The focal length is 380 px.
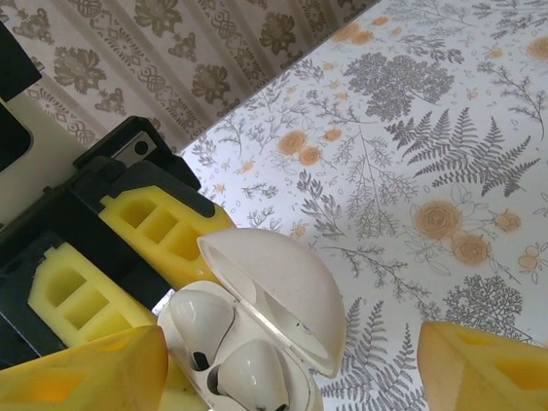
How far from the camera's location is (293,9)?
62.1 centimetres

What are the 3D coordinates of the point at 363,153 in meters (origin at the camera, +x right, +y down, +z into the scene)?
(0.102, -0.060, 0.430)

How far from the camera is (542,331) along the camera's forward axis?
0.870 ft

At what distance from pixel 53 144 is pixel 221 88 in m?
0.540

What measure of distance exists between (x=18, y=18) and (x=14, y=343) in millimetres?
503

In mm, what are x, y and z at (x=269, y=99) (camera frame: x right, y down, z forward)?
(-7, -159, 569)

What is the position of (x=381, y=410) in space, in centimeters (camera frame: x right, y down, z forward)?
(8.1, 15.5, 28.6)

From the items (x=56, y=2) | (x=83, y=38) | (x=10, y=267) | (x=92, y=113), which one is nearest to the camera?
(x=10, y=267)

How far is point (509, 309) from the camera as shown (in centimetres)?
28.2

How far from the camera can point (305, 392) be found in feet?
0.264

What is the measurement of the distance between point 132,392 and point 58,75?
58.2 centimetres

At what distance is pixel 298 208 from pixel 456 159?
0.172 m

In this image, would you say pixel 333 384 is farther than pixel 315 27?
No

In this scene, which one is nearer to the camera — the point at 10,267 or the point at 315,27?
the point at 10,267

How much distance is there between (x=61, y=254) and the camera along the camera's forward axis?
120mm

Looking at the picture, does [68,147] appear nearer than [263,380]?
No

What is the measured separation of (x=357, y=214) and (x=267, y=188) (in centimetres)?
12.7

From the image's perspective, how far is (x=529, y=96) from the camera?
0.372m

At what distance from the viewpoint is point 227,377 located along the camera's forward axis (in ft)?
0.269

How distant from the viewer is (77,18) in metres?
0.509

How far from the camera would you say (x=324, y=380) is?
0.317m

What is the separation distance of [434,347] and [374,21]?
0.579 m

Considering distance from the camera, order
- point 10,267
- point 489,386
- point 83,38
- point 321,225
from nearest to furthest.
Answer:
point 489,386 < point 10,267 < point 321,225 < point 83,38
